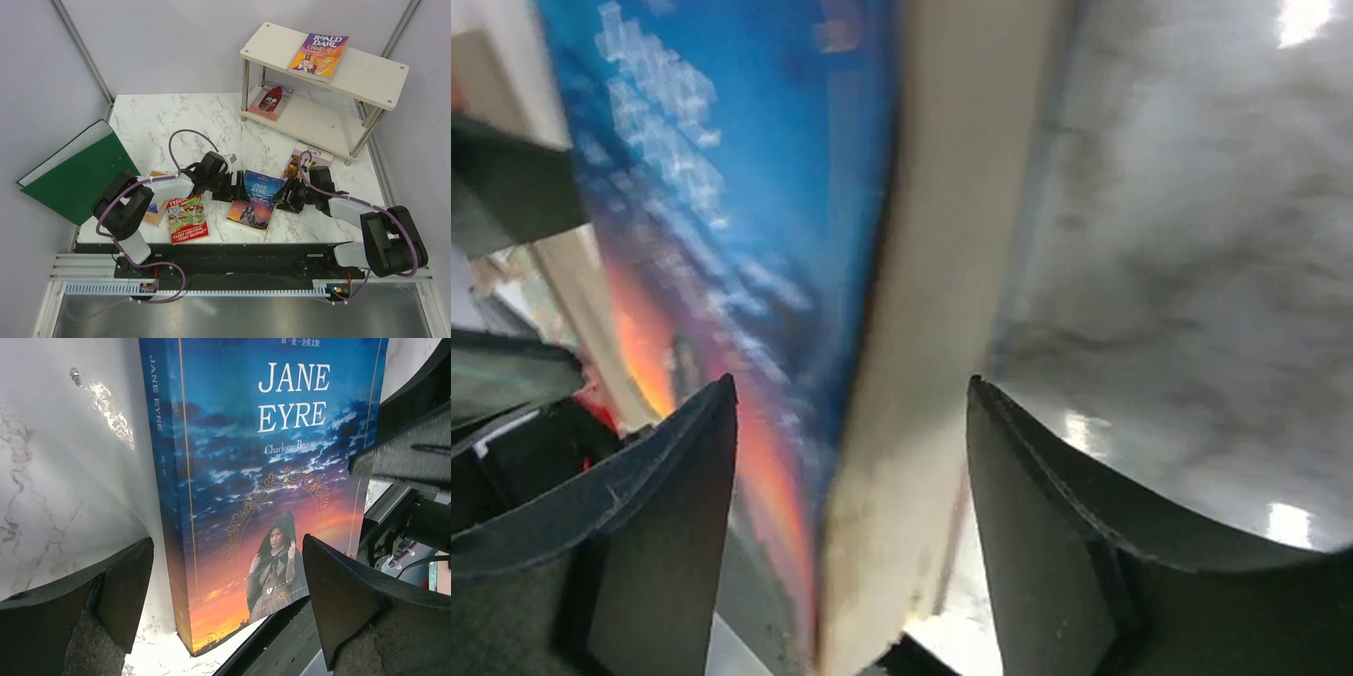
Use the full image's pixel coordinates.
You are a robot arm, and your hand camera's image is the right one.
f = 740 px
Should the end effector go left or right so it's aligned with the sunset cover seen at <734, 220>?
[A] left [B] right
A
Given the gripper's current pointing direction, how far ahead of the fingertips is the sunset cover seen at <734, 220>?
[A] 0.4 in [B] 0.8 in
B
